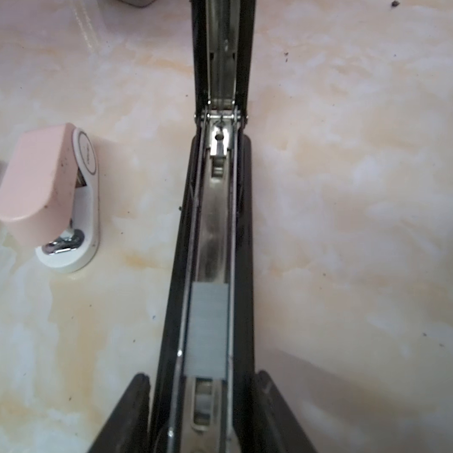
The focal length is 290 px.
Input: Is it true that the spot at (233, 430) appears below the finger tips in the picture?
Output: yes
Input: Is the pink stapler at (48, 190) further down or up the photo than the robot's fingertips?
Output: up
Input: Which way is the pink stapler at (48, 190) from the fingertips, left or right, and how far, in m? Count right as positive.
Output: -0.055
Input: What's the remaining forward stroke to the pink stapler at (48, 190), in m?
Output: 0.041
